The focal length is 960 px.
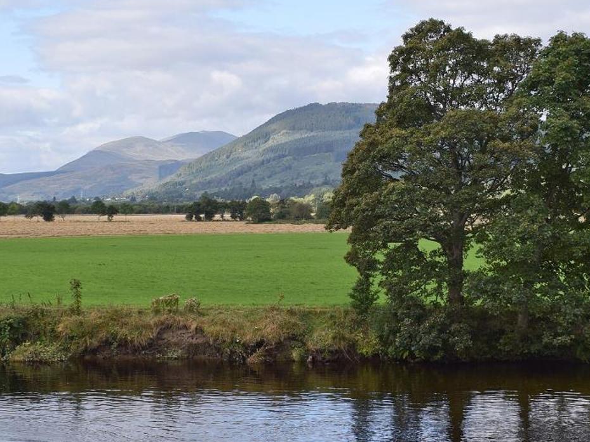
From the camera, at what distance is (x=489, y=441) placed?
31.2 meters

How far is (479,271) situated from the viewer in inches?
1745

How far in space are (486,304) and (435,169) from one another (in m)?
6.63

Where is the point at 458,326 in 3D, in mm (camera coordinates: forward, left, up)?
(44560, -7594, -4869)

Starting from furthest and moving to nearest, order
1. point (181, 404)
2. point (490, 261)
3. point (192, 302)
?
point (192, 302), point (490, 261), point (181, 404)

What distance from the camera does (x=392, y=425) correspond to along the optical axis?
34.0 metres

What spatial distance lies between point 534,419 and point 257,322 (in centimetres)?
1885

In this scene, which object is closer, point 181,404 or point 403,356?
point 181,404

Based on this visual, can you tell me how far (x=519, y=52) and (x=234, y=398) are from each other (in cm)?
2115

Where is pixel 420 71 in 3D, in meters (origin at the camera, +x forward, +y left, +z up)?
(45.72, -6.02, 7.13)

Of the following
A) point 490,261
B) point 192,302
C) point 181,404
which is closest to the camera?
point 181,404

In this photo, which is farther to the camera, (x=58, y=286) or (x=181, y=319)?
(x=58, y=286)

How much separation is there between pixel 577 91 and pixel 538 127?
2.52 metres

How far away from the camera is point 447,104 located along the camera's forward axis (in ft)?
148

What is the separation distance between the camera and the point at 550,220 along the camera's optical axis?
44.9 m

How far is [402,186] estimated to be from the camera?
4325 cm

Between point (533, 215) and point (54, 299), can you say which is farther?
point (54, 299)

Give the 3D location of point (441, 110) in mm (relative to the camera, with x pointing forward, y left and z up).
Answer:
(45437, -6971, 5245)

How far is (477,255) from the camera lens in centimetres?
4484

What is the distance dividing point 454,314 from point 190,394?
13.5 m

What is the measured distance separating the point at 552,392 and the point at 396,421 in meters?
8.25

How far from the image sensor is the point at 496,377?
4262 centimetres

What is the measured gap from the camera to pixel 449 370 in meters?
44.7
